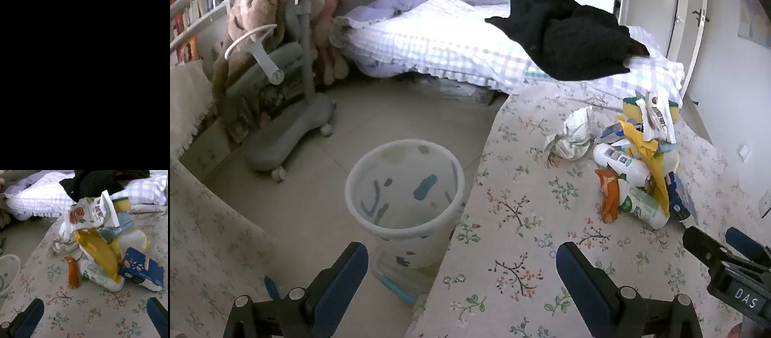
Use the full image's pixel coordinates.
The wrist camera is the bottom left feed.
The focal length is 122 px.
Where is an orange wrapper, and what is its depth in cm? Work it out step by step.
Location: (73, 273)
Endpoints: (70, 256), (75, 288)
Span in the image = √((75 − 70)² + (288 − 256)²) = 32 px
Physical span ≈ 6.7 cm
Distance from the camera = focal length × physical span ÷ span in the image = 122 × 6.7 ÷ 32 = 25.5 cm
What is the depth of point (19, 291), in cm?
26.1
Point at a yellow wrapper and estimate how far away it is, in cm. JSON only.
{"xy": [98, 250], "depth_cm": 20.8}
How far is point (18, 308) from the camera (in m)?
0.223
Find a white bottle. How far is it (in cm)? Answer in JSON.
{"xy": [98, 274], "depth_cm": 23.9}
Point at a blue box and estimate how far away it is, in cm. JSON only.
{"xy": [142, 268], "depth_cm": 21.7}
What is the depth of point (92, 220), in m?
0.205
